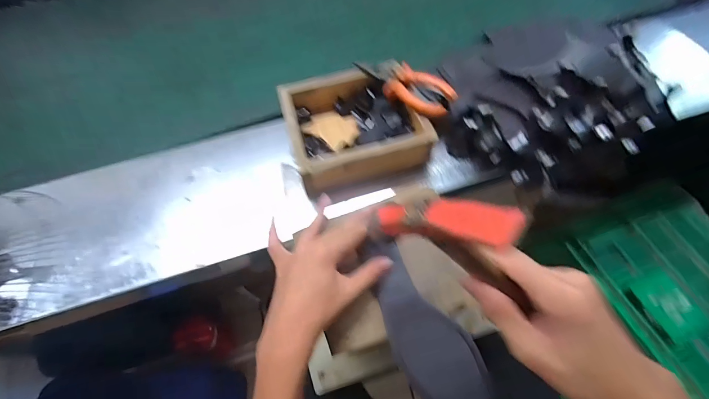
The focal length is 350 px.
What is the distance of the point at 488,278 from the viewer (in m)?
0.240

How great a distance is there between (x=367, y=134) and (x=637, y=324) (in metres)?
0.571

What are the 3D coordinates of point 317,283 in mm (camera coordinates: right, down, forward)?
(-37, 83, 342)

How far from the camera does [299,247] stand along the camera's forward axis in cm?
37.4

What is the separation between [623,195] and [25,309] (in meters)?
1.046

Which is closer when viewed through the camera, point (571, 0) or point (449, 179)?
point (449, 179)

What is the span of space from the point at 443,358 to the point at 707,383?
1.728 feet

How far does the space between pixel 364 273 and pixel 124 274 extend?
1.000ft

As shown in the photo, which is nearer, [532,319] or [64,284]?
[532,319]

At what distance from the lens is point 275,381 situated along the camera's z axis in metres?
0.308

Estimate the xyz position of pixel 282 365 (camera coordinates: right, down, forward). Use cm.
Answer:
(-6.5, 14.9, 31.1)

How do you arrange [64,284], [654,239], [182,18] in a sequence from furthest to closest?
[182,18] → [654,239] → [64,284]

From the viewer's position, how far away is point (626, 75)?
454 millimetres

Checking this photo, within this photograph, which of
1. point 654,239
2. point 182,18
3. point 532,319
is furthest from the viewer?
point 182,18

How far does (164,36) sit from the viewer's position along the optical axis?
2.424 feet

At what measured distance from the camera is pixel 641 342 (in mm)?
586

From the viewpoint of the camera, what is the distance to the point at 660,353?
1.881ft

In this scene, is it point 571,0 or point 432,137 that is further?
point 571,0

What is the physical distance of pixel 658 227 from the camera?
2.190 feet

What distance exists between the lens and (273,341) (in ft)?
1.052

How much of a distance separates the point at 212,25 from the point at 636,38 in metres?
1.003

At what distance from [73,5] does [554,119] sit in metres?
0.994

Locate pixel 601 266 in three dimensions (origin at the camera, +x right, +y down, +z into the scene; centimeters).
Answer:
(45.4, 12.4, 63.5)
